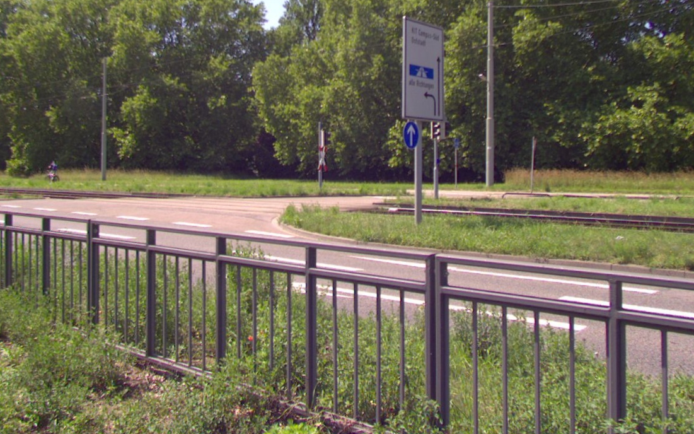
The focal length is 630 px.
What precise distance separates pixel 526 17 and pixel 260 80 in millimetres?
22379

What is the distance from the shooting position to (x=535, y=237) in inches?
460

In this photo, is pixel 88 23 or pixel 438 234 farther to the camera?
pixel 88 23

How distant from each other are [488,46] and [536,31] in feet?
9.93

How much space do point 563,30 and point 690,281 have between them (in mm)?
36518

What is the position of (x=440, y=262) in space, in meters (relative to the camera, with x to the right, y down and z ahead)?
(1.60, 0.74, 11.14)

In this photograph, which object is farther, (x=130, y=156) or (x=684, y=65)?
(x=130, y=156)

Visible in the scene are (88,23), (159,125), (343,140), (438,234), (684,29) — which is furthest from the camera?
(88,23)

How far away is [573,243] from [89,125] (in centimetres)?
6087

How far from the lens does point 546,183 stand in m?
34.6

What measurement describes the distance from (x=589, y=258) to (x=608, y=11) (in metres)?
37.4

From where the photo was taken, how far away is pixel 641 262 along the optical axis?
10123mm

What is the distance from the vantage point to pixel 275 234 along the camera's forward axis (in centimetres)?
1517

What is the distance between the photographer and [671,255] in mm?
9957

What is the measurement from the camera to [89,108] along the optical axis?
2546 inches

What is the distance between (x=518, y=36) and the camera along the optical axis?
40189 mm

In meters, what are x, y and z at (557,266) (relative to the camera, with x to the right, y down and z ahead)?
(3.44, 0.77, 10.67)

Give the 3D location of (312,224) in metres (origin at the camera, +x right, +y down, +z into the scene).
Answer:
(-0.84, 0.18, 15.03)

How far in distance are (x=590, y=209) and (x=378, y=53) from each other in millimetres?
30596

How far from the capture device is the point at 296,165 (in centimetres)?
6526

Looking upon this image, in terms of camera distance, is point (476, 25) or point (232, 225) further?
point (476, 25)

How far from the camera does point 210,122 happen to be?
204ft

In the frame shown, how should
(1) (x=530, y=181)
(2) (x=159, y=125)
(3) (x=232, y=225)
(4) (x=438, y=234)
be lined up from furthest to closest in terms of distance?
1. (2) (x=159, y=125)
2. (1) (x=530, y=181)
3. (3) (x=232, y=225)
4. (4) (x=438, y=234)
